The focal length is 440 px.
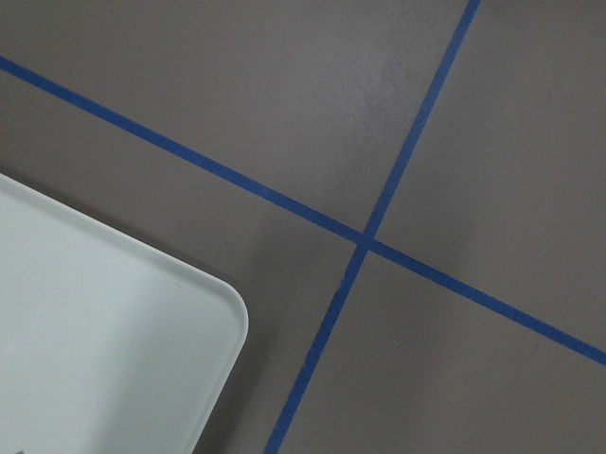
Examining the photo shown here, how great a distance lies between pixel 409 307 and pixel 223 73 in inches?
10.09

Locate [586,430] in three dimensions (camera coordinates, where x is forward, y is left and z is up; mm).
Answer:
(351, -229, -166)

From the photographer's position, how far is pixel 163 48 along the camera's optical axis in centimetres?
38.3

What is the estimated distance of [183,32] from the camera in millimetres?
387

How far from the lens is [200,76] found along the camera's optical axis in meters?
0.381

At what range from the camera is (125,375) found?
0.328 meters

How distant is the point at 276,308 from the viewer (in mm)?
349

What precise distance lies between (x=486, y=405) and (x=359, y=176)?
0.212 m

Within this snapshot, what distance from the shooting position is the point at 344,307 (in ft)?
1.159

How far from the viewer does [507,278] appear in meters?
0.369

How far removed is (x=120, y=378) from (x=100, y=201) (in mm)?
139

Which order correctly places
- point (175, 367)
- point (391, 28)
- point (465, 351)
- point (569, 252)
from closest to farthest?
point (175, 367)
point (465, 351)
point (569, 252)
point (391, 28)

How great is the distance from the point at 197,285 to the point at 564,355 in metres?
0.307

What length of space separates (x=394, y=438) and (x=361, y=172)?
215mm

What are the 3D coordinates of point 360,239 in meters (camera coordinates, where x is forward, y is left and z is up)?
(0.365, -0.048, -0.012)

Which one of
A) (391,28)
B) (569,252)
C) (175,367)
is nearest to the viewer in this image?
(175,367)

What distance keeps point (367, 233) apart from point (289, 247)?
0.067 m

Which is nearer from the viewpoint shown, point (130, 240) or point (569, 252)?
point (130, 240)

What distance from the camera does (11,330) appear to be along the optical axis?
328 mm

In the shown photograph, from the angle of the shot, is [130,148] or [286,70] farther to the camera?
[286,70]

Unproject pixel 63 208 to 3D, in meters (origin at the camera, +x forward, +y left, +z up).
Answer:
(0.337, 0.185, 0.013)

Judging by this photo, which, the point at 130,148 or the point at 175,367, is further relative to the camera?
the point at 130,148

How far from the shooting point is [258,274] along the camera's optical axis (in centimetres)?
35.3
